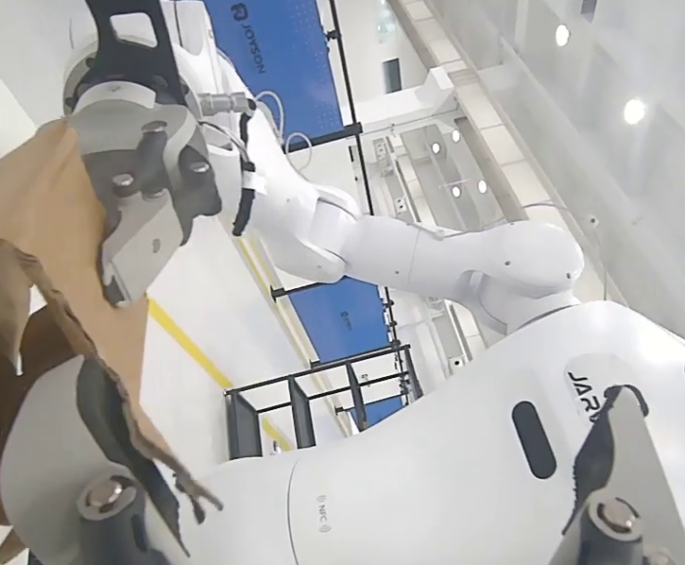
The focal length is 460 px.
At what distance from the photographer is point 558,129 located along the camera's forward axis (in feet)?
17.103

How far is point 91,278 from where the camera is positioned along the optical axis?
154 millimetres

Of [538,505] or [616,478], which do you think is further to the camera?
[538,505]

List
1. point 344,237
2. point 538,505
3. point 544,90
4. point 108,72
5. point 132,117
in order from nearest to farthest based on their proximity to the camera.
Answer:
1. point 132,117
2. point 108,72
3. point 538,505
4. point 344,237
5. point 544,90

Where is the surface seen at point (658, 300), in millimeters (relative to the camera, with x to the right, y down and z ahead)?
(3183, 154, 4364)

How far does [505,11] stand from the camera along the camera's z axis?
5715 millimetres

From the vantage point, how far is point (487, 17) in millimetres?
5998

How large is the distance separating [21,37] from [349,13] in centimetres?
566.4

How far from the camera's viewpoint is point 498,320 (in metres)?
0.580

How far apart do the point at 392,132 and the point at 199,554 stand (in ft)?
21.526

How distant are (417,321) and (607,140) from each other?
2732 mm

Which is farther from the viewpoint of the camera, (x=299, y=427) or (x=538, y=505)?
(x=299, y=427)

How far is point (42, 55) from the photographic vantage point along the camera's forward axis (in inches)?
75.41

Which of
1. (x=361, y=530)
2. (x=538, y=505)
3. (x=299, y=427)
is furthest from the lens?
(x=299, y=427)

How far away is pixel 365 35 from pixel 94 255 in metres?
7.260

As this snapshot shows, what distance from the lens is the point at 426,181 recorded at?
6.365 m

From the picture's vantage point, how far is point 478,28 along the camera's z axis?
20.283 feet

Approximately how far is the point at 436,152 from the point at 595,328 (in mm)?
6370

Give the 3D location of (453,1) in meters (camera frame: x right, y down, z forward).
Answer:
(1.454, -3.653, 6.429)

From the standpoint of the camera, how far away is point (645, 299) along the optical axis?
14.783 ft

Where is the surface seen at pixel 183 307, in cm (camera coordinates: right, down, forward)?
(-82.7, 13.2, 241.5)

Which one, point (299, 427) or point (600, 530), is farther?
point (299, 427)

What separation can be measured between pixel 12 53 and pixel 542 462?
213.8 centimetres
